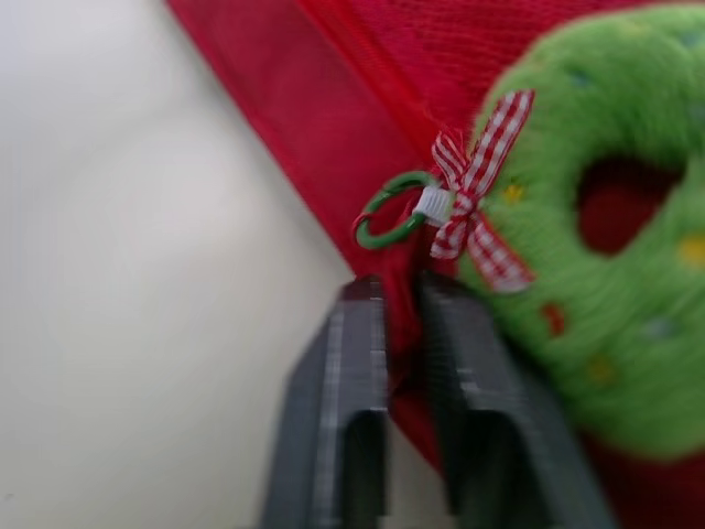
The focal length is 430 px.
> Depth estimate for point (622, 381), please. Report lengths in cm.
approximately 6 cm
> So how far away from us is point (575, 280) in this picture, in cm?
approximately 7 cm
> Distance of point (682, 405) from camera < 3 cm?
no
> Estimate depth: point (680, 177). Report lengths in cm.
approximately 7 cm
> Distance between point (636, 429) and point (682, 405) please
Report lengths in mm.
approximately 8 mm
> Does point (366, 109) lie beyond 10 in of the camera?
no
